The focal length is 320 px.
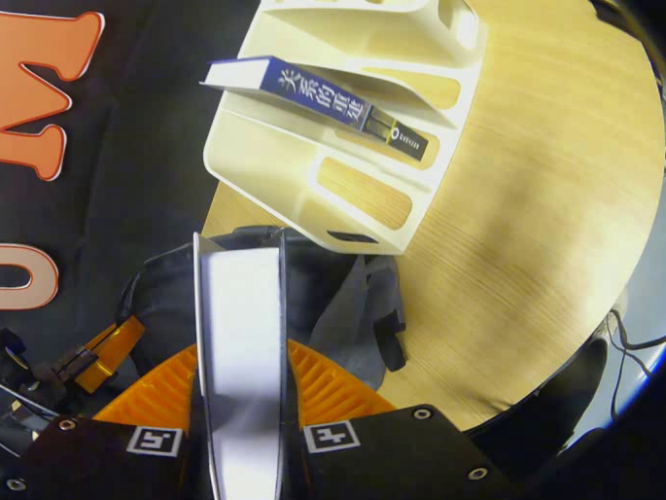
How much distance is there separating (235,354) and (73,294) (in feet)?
2.641

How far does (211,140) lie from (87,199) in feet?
1.319

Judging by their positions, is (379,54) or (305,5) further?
(379,54)

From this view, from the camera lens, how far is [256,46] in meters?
0.307

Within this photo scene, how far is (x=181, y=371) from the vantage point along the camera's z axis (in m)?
0.103

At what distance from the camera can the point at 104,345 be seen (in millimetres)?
250

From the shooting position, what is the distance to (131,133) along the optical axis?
0.503 metres

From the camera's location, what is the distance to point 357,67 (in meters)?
0.402

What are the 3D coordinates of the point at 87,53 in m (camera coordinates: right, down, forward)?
(-0.405, -0.404, 0.320)

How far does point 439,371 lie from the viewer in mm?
397

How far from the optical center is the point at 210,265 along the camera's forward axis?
4.00 inches

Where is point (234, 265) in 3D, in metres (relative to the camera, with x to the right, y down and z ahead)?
(-0.033, 0.006, 0.103)

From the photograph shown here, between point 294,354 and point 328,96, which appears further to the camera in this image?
point 328,96

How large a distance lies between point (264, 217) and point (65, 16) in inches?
24.84

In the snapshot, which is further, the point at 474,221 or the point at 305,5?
the point at 474,221

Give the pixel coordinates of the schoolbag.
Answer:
(332, 298)

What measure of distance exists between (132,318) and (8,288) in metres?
0.585

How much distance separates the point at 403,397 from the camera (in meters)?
0.430
